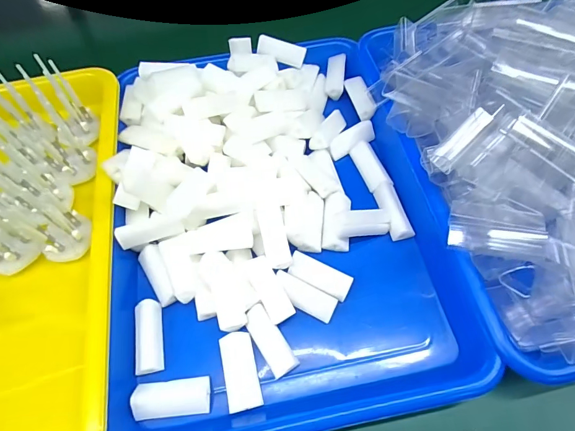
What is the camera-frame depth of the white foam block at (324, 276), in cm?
27.1
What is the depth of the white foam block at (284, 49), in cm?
36.4
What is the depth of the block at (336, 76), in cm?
36.8
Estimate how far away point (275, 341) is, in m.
0.246
